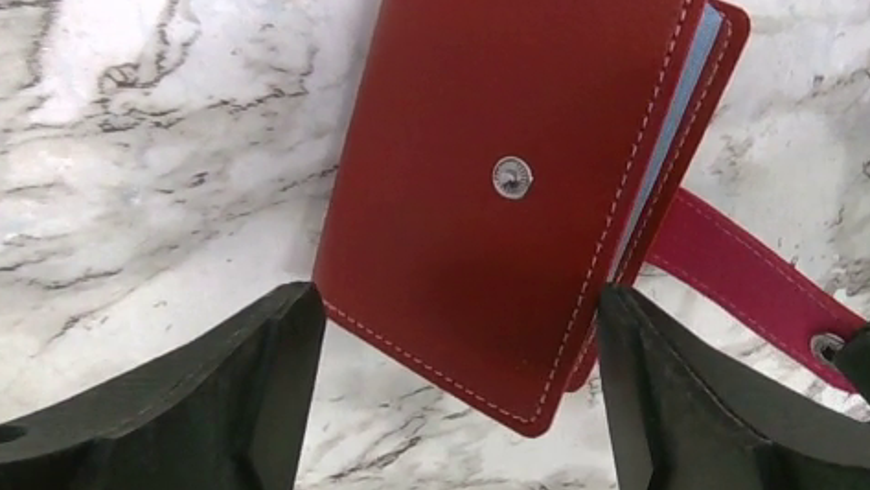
The pink-red strap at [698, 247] sideways from the fingers: how far? Reply in plain English.
5.5 centimetres right, approximately.
In image terms, is the round metal snap at [510, 174] left of the end effector?
No
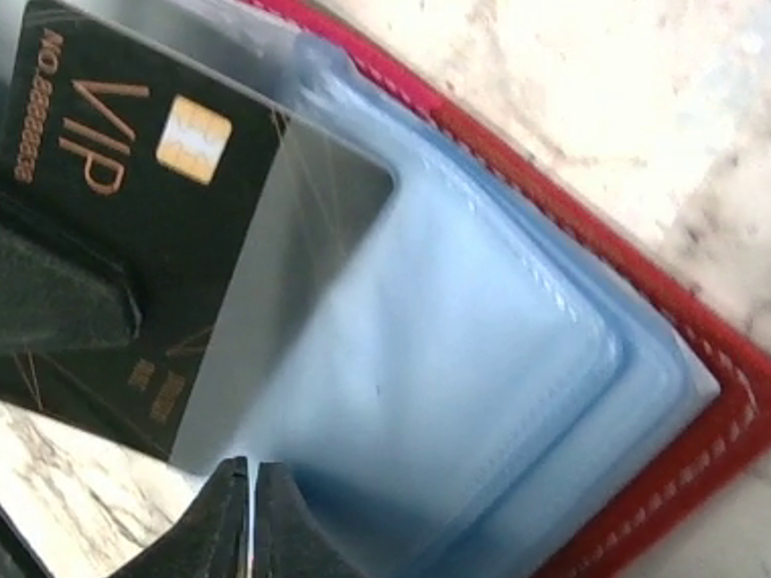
The black card sideways from the fingers: how far? Reply in plain English.
1.7 centimetres left, approximately.
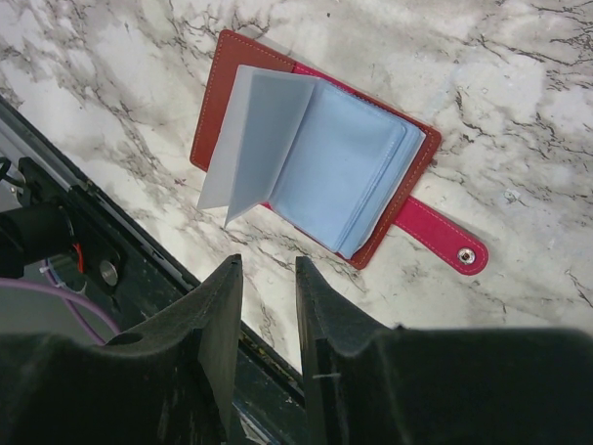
The pink strap at [429, 227] sideways from the fingers: how far? Reply in plain English.
9.4 centimetres right, approximately.
